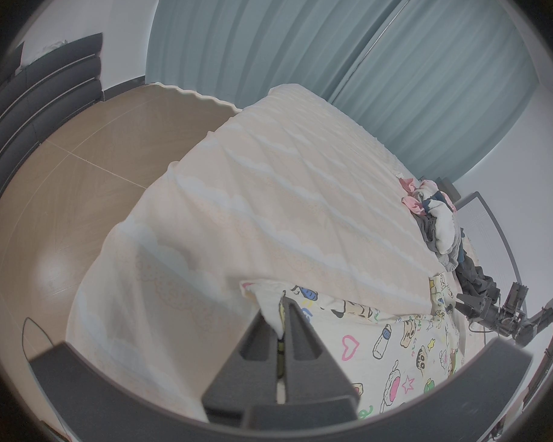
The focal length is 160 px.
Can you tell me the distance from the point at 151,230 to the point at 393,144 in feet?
5.529

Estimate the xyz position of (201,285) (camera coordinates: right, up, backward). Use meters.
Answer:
(-0.052, -0.045, -0.100)

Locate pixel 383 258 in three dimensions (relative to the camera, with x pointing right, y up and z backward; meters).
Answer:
(0.160, -0.057, -0.204)

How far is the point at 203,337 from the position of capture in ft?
0.267

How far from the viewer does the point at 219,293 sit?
0.333 feet

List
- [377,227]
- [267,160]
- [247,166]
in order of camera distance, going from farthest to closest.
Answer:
[377,227]
[267,160]
[247,166]

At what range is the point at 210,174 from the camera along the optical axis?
0.157 metres

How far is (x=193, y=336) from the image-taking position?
0.079 m

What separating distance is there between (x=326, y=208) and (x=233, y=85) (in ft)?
4.615

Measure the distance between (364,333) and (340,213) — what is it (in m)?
0.152

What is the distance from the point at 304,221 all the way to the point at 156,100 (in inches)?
58.22

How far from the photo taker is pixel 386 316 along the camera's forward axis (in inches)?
5.41

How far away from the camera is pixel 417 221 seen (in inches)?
14.95

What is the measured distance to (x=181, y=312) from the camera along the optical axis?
0.277 ft

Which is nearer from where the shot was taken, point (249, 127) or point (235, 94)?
point (249, 127)

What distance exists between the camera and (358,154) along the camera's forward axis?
421 millimetres

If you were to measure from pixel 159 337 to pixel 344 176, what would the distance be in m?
0.336

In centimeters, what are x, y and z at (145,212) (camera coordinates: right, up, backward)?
(-11.1, 0.6, -11.0)

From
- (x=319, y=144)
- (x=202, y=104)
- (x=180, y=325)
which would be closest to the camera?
(x=180, y=325)

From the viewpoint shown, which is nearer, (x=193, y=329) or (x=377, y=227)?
(x=193, y=329)

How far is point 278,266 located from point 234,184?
9.5cm

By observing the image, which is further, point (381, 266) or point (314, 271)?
point (381, 266)

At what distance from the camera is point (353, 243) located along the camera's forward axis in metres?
0.190
